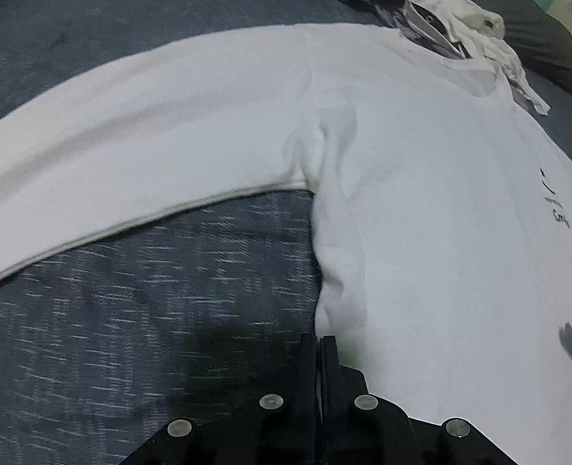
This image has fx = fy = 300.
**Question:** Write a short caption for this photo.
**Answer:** White shirt on dark fabric

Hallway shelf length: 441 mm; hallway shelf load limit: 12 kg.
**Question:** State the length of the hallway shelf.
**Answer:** 441 mm

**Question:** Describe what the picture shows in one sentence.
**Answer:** A white long-sleeved shirt is spread out on a dark, patterned fabric surface, with black gripper fingers at the bottom edge touching its side.

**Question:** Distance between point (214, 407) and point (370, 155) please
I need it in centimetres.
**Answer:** 17.2cm

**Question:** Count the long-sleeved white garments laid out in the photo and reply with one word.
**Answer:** One

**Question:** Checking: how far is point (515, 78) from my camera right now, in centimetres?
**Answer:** 37.6cm

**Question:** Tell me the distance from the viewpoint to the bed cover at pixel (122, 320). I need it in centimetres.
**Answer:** 11.7cm

